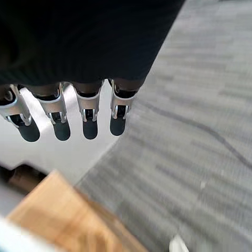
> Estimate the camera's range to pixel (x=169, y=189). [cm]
about 67.9cm
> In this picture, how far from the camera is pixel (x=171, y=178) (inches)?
about 27.7in
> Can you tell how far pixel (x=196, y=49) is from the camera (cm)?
about 108.9cm
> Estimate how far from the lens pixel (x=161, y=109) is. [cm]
about 93.4cm
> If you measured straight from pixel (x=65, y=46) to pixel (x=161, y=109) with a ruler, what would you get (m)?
about 0.907m
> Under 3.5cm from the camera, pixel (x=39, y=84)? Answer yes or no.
no
